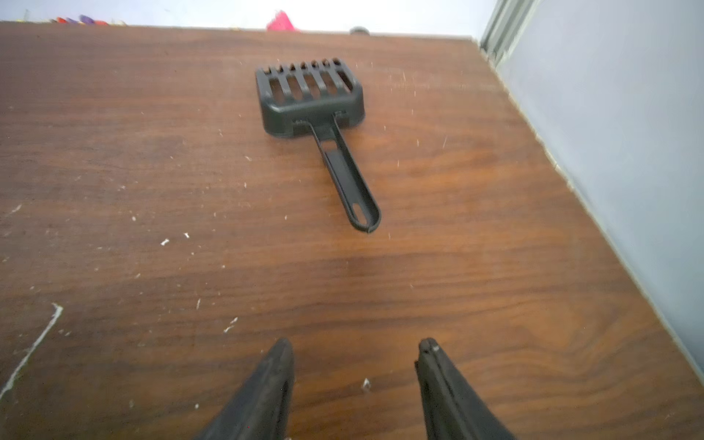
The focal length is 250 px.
Camera-to-black slotted scoop at (312, 95) range? Reply in plain English.
Roughly 22.2cm from the viewpoint.
State the lateral offset of the black slotted scoop at (312, 95) with respect to the gripper tips. Reply in plain English.
That's 3.9cm left.
up or down, end-effector frame, gripper line to the black slotted scoop at (312, 95), how far
Reply in plain English.
Target offset 7.7cm up.
